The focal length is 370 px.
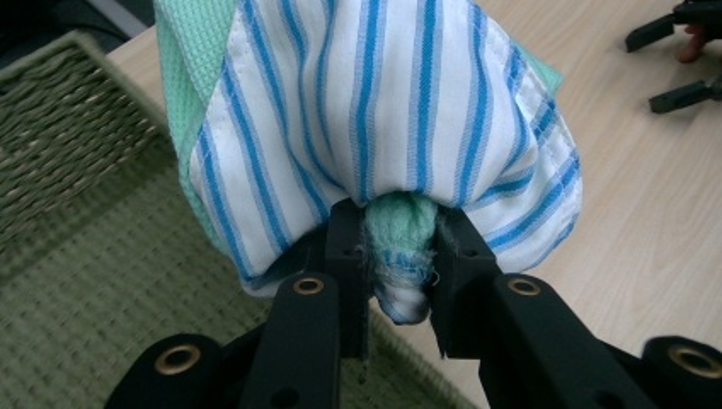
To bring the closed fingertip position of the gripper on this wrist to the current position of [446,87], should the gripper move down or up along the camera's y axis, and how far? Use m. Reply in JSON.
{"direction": "up", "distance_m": 0.034}

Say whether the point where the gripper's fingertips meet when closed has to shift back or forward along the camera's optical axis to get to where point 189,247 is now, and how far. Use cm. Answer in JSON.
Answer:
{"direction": "forward", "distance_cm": 18.2}

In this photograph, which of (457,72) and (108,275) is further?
(108,275)

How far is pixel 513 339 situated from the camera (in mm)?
61

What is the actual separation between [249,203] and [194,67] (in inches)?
1.51

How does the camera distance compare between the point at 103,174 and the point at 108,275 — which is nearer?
the point at 108,275

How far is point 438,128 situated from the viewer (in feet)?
0.278

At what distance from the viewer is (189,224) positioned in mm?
304

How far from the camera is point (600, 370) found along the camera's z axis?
0.050 m

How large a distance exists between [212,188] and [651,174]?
38.6 cm

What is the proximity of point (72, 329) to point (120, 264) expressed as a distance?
0.175ft

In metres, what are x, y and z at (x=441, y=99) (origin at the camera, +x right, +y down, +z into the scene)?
(0.018, -0.024, 0.084)

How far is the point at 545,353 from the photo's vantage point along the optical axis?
54 mm

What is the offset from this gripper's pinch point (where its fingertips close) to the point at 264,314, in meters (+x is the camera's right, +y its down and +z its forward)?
(-0.081, 0.074, 0.161)

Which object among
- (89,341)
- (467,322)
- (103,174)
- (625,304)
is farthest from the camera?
(103,174)

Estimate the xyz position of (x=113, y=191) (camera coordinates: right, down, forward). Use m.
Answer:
(-0.213, -0.011, 0.316)

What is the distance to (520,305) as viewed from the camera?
65mm

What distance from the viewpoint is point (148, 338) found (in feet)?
0.877

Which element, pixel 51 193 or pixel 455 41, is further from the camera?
pixel 51 193

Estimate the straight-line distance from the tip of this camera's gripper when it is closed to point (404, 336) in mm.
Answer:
188

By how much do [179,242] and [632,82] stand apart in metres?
0.463

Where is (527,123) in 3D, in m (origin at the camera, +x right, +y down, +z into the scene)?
(0.042, -0.020, 0.093)

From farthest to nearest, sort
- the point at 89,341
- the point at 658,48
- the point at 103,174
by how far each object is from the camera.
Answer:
the point at 658,48, the point at 103,174, the point at 89,341

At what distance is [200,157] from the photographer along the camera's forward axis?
0.308ft

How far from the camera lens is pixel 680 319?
11.14 inches

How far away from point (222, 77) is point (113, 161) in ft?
0.931
